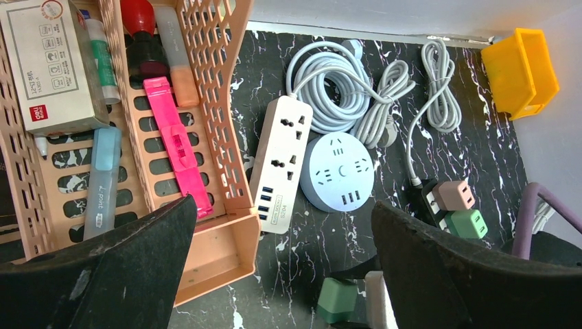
### Suppose a detector swapped the horizontal pixel positions of the green cube at [465, 222] and the white adapter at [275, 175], with x growing rightward. Would the x-value it gives the green cube at [465, 222] be too large or too small?
(A) too large
(B) too small
B

### Suppose the white adapter is centered in the frame; which way should the camera turn to center the green cube at [465, 222] instead, left or right?
(A) left
(B) right
B

